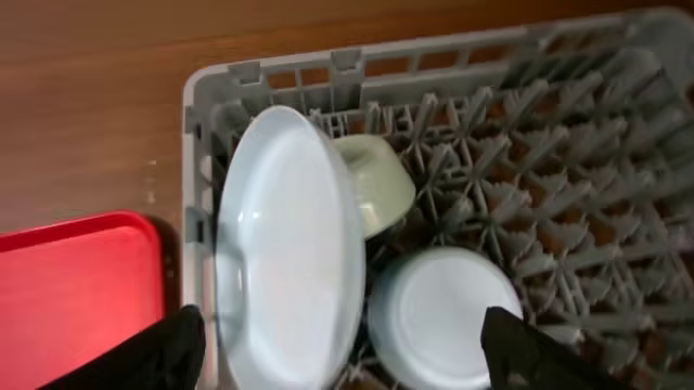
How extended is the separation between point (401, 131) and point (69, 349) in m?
0.395

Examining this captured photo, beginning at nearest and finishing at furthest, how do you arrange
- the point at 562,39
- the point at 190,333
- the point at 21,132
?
1. the point at 190,333
2. the point at 562,39
3. the point at 21,132

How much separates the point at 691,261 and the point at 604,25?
0.819 feet

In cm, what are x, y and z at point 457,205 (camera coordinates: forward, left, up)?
(33.7, -10.9, -1.1)

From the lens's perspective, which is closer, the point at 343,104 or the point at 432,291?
the point at 432,291

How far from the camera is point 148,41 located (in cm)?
46.3

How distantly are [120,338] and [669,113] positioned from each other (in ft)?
1.972

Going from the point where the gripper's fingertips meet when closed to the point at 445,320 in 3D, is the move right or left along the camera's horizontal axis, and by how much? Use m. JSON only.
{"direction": "right", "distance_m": 0.071}

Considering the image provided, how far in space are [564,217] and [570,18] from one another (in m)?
0.303

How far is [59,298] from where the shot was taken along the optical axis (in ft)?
1.113

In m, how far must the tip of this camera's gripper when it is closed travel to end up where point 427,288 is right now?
0.172

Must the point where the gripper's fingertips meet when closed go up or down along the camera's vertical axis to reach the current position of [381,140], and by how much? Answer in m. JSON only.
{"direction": "up", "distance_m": 0.077}

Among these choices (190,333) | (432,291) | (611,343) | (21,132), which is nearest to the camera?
(190,333)

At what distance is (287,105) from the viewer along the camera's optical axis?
1.239 feet

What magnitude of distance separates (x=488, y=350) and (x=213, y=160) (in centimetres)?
29.3

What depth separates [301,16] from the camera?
481 millimetres

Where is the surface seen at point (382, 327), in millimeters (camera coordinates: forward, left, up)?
(254, -28, -97)

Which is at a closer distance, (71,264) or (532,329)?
(532,329)

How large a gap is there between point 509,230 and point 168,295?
34.5 centimetres

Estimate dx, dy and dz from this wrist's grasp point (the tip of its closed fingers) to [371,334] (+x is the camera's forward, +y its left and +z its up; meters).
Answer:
(0.181, -0.022, -0.075)

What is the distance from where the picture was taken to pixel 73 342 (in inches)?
12.83

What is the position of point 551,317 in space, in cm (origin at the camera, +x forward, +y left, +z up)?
(32.7, -19.5, -11.7)

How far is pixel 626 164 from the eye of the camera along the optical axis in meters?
0.381

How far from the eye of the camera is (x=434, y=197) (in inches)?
14.48

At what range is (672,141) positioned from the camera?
1.220 ft

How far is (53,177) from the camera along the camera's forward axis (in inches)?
15.30

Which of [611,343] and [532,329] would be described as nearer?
[532,329]
